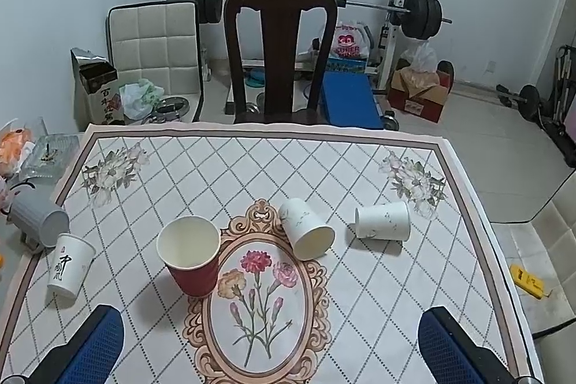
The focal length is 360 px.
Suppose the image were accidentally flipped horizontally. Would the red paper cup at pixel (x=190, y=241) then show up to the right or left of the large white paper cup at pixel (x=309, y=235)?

Right

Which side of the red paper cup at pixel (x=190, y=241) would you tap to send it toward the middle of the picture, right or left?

Left

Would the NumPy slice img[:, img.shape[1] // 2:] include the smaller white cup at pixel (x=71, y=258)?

No

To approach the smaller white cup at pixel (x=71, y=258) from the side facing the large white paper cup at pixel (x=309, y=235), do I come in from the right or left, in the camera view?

Right

